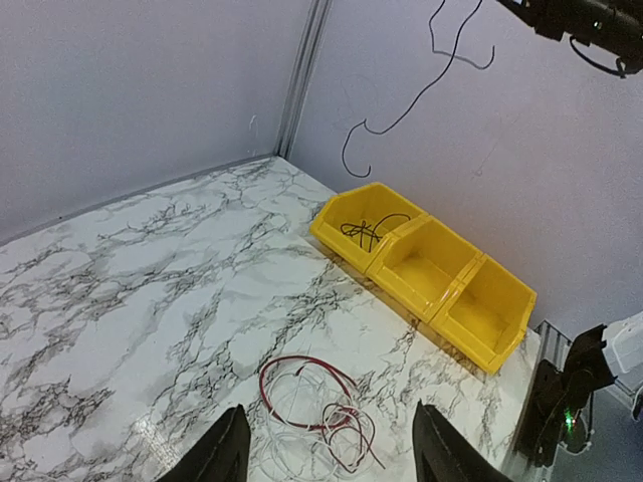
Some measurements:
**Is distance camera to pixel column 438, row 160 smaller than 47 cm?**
No.

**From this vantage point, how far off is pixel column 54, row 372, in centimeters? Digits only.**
27.4

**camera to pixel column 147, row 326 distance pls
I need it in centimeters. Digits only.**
36.2

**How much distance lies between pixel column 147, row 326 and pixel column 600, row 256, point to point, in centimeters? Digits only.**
71.7

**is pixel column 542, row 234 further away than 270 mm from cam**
Yes.

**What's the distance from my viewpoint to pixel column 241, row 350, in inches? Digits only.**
14.9

